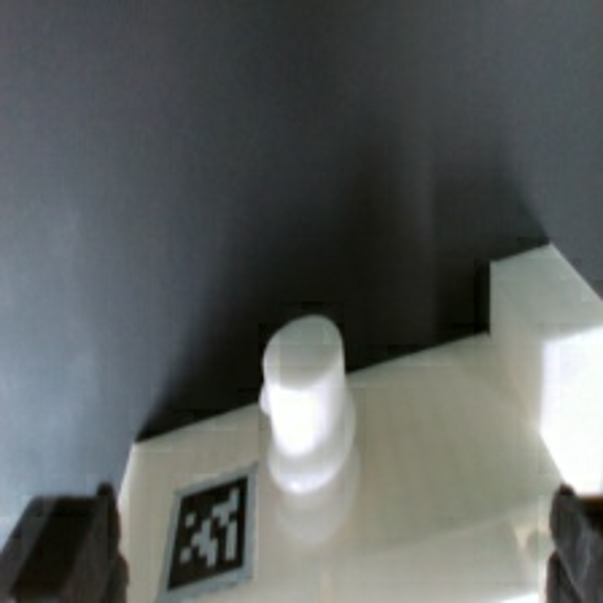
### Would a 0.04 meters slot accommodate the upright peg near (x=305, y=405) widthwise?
yes

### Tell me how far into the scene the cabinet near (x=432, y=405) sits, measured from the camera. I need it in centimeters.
approximately 12.7 centimeters

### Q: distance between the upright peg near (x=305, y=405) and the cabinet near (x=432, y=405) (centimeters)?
approximately 4.8 centimeters

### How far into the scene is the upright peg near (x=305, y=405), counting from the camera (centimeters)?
approximately 9.8 centimeters

